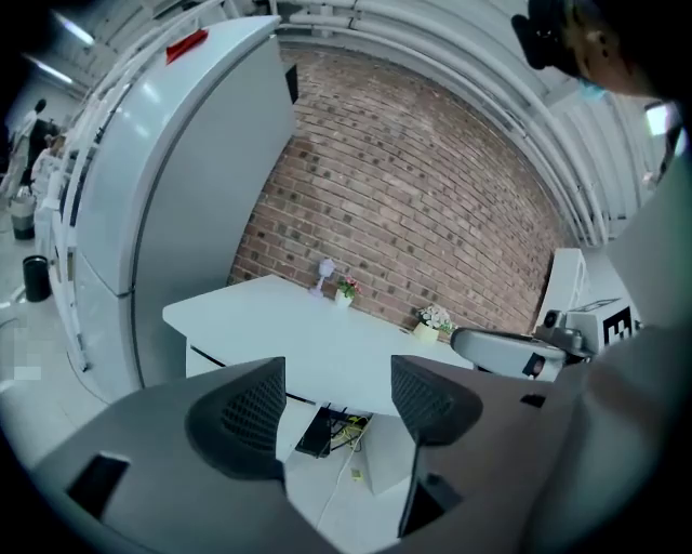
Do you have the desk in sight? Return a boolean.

True

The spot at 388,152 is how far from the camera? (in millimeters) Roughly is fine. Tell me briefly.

It's 751 mm away.

